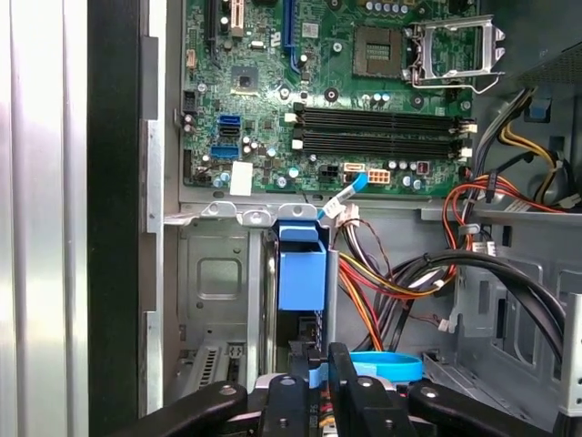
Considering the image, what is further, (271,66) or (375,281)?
(271,66)

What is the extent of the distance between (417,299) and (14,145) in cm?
31.2

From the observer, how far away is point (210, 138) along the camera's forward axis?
28.6 centimetres

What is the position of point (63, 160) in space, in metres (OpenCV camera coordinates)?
(-0.084, -0.023, 0.131)

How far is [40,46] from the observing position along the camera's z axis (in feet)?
0.419

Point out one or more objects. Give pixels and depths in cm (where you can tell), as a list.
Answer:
- motherboard (363, 90): 29.8 cm
- flat light-blue cable (386, 367)
- disk (302, 271): 16.0 cm

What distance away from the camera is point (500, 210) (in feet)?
0.940

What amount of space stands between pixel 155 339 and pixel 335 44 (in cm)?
25.9

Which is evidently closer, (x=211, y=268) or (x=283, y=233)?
(x=283, y=233)

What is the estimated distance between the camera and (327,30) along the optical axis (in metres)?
0.292

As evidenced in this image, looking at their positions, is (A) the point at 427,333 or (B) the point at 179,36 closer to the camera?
(B) the point at 179,36

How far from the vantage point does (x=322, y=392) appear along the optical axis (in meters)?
0.160

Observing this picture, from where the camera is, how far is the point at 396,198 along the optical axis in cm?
31.4

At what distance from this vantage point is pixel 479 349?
0.293 metres

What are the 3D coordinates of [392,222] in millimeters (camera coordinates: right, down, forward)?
(90, -1, 318)

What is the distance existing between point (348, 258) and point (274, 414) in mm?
176

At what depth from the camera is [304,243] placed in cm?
16.1

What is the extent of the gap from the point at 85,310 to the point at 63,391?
3.2cm
